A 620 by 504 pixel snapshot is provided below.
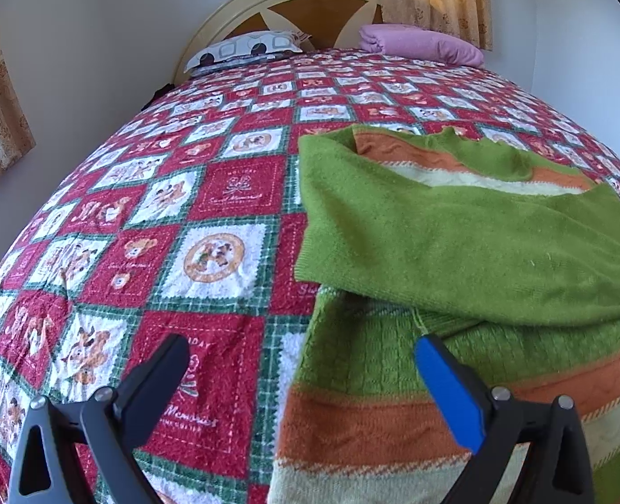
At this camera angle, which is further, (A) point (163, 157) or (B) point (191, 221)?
(A) point (163, 157)

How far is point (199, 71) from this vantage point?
1054mm

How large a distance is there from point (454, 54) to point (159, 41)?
166.7 cm

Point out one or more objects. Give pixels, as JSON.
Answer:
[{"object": "headboard", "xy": [290, 2]}]

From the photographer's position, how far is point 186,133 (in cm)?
41.7

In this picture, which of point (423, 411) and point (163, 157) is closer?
point (423, 411)

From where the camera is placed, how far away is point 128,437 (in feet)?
0.168

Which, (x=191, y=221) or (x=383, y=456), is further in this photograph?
(x=191, y=221)

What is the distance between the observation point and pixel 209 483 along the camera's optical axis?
89mm

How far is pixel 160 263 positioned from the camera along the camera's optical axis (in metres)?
0.199

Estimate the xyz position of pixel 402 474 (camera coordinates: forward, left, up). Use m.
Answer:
(0.084, -0.042, -0.096)

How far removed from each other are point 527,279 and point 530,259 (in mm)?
19

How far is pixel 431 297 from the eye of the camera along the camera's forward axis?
0.431 ft

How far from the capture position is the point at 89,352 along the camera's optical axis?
0.141m

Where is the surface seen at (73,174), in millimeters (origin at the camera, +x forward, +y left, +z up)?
(429, 538, 183)

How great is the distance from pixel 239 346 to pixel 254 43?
1.344 meters

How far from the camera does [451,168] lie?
0.806 ft

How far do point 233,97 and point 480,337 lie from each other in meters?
0.684
